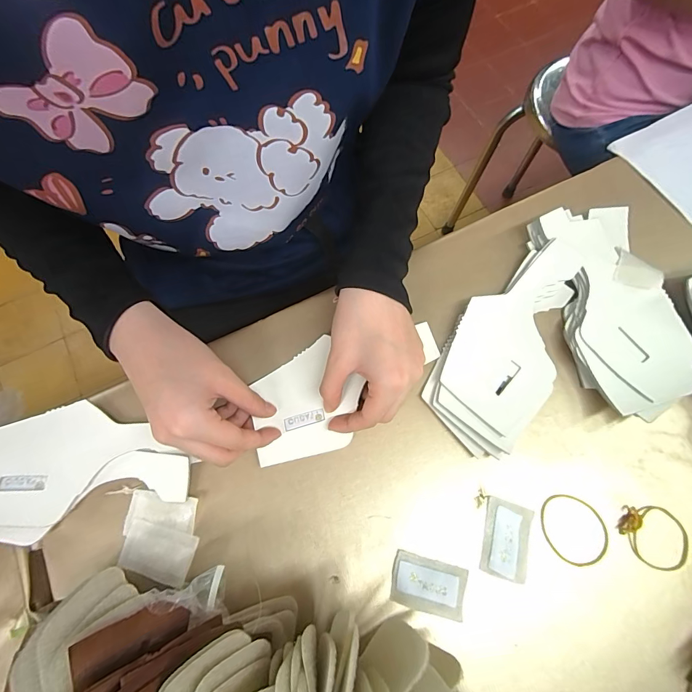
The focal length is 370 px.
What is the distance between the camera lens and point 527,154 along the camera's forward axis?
1032 mm

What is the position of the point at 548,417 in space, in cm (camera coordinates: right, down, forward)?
(17.4, 6.2, 31.6)

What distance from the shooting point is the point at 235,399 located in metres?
0.284

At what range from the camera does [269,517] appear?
0.955ft

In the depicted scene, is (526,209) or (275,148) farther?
(526,209)

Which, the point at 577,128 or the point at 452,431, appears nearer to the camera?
the point at 452,431

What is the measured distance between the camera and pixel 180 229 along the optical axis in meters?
0.311

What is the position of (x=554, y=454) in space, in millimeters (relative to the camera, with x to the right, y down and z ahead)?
(173, 90, 306)

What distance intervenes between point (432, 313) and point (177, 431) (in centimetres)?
23.9

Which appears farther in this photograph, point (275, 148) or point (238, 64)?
point (275, 148)

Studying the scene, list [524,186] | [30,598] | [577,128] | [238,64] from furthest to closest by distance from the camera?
[524,186]
[577,128]
[30,598]
[238,64]

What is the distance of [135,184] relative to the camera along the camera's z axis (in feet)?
0.857

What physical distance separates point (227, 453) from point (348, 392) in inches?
4.17

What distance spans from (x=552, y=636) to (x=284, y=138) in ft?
1.306

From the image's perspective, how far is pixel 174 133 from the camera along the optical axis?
0.791 ft

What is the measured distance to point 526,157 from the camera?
1.045m

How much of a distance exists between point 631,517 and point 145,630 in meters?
0.347

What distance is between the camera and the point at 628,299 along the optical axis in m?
0.331

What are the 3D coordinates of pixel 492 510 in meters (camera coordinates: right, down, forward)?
(0.116, 0.130, 0.292)

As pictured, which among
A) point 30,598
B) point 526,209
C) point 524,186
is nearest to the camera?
point 30,598

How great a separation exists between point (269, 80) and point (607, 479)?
1.252ft

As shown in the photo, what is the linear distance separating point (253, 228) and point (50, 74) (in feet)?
0.510

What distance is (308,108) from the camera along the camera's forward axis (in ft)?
0.769
